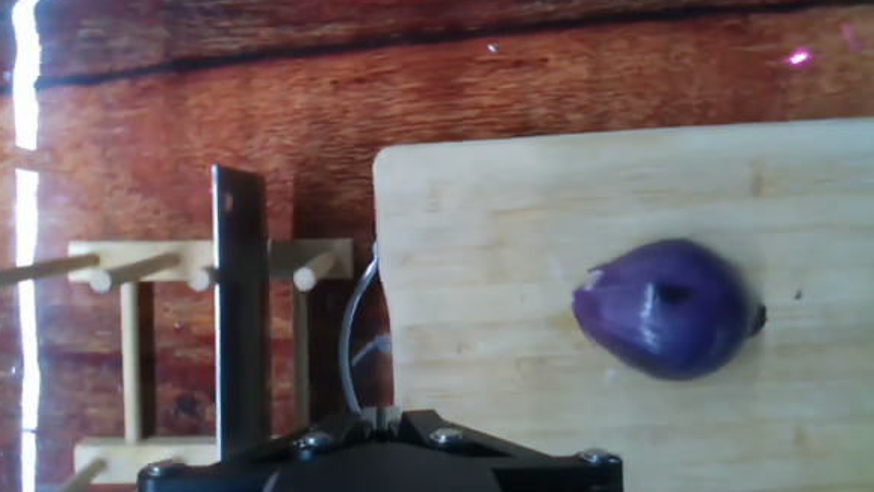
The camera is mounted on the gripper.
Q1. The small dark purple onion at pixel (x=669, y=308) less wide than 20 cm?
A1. Yes.

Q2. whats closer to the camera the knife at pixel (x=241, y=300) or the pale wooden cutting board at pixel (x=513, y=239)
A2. Of the knife at pixel (x=241, y=300) and the pale wooden cutting board at pixel (x=513, y=239), the camera is closer to the knife.

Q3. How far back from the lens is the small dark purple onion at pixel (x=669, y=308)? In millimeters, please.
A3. The z-distance from the camera to the small dark purple onion at pixel (x=669, y=308) is 341 mm.

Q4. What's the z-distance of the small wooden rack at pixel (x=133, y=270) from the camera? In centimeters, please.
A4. From the viewpoint of this photo, the small wooden rack at pixel (x=133, y=270) is 30.9 cm away.

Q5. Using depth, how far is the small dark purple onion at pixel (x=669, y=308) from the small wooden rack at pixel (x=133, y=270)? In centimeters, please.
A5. The distance separating the small dark purple onion at pixel (x=669, y=308) and the small wooden rack at pixel (x=133, y=270) is roughly 25.7 cm.

